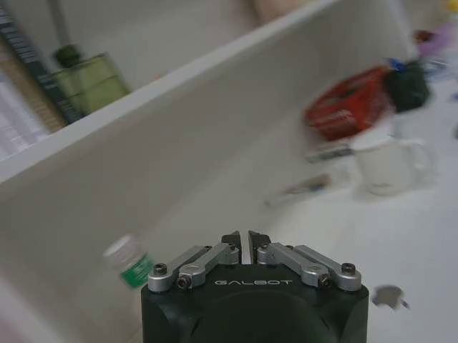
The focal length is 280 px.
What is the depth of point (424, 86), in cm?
65.4
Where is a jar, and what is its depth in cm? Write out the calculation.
Pixel: (130, 263)
Edges: (119, 271), (143, 250)
Apparent size = sqrt((143 - 119)**2 + (271 - 250)**2) = 32 px
Actual size ~ 3.6 cm
Depth = focal length * actual size / apparent size = 280 * 3.6 / 32 = 31.5 cm
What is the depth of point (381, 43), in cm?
76.2
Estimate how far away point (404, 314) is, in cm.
27.3
